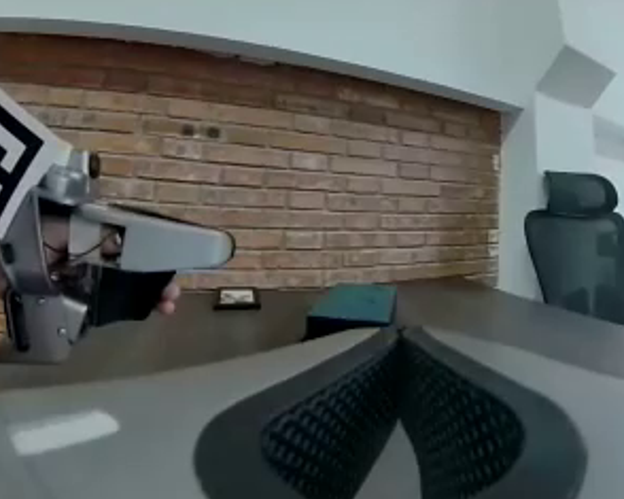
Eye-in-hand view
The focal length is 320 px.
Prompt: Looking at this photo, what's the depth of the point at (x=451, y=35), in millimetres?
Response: The point at (x=451, y=35) sits about 825 millimetres away.

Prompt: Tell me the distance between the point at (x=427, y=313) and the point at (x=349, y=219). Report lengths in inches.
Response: Somewhere around 14.9 inches.

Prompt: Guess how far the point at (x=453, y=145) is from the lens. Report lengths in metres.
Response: About 1.037 metres.

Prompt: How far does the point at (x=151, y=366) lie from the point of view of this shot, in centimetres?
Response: Roughly 56.3 centimetres.

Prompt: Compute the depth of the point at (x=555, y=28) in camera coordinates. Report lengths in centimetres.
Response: It's roughly 71.6 centimetres from the lens.

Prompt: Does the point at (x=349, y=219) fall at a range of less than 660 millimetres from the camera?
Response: No.

